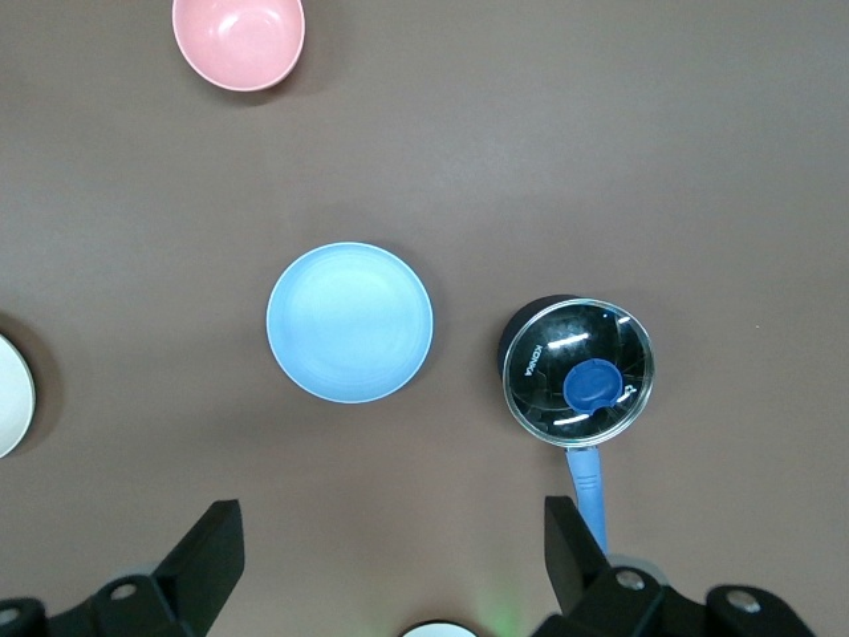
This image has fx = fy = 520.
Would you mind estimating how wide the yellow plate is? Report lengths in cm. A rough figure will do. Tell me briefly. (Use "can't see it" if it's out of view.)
can't see it
